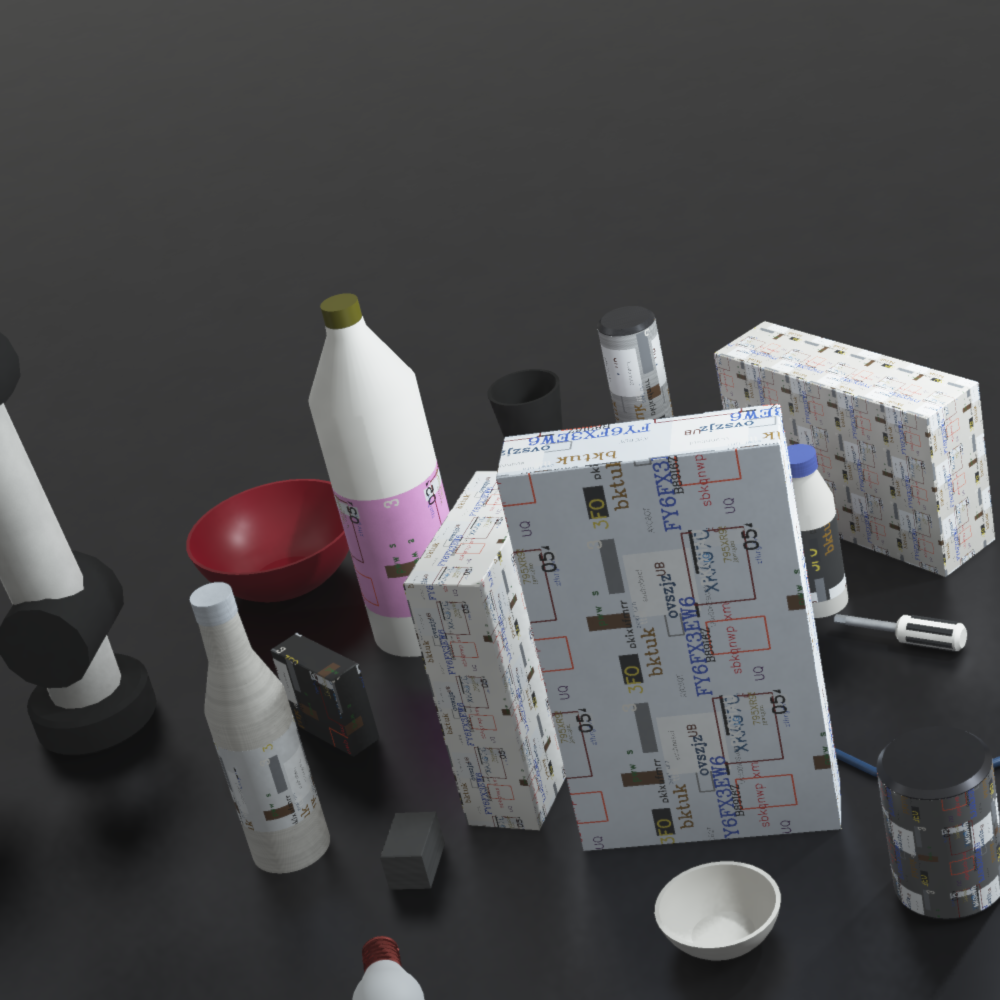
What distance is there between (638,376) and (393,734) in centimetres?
44.1

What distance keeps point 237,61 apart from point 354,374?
1678 millimetres

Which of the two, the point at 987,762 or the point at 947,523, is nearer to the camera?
the point at 987,762

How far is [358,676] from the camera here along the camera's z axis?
68.87 inches

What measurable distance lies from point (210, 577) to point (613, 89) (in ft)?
3.909

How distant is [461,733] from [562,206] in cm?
112.6

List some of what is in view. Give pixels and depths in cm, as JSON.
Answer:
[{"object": "can", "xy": [941, 821], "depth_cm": 143.2}, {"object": "bulb", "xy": [385, 973], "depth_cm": 147.5}]

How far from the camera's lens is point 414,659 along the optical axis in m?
1.870

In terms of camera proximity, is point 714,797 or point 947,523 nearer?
point 714,797

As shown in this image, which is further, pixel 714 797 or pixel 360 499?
pixel 360 499

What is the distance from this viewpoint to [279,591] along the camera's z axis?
6.394ft

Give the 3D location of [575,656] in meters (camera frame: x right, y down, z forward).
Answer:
(0.051, 0.106, 1.524)

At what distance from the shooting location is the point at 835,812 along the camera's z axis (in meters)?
1.570

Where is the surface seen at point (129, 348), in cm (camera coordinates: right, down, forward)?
(-41.7, -17.0, 252.0)

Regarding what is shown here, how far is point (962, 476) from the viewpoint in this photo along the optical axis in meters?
1.793

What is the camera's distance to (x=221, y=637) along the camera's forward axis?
1.573m

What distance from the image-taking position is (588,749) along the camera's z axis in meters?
1.565

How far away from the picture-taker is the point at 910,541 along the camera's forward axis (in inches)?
71.93
